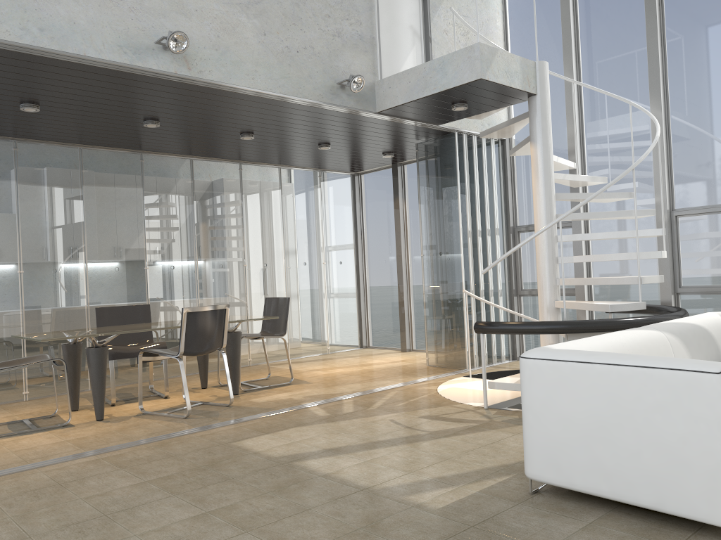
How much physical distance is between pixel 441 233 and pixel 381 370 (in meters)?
1.73

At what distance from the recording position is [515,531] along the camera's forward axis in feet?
8.68

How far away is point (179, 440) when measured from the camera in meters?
4.47

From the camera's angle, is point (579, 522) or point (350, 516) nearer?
point (579, 522)

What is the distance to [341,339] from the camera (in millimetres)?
9275

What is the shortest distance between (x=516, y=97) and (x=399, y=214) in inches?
131

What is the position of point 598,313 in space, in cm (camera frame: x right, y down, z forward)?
(261, 48, 685)

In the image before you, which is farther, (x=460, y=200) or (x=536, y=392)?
(x=460, y=200)

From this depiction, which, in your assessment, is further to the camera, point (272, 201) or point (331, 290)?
point (331, 290)

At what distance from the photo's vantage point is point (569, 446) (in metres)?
2.85

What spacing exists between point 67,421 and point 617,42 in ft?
21.2

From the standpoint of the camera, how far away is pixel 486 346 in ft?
23.6

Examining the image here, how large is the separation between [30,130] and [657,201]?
6233mm

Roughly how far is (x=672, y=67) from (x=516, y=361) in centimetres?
358

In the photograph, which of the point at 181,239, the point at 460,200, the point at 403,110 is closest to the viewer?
the point at 403,110

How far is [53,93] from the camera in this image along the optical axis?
5.01 metres

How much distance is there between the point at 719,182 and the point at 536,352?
13.4 ft

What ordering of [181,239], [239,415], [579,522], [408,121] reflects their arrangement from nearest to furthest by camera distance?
1. [579,522]
2. [239,415]
3. [408,121]
4. [181,239]

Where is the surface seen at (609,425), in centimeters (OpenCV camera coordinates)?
(108, 67, 270)

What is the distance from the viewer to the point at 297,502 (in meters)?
3.11

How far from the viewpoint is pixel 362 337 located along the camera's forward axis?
9.55 metres

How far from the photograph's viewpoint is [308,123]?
636 centimetres

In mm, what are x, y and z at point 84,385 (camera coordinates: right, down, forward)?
(-3008, 1264, 6814)
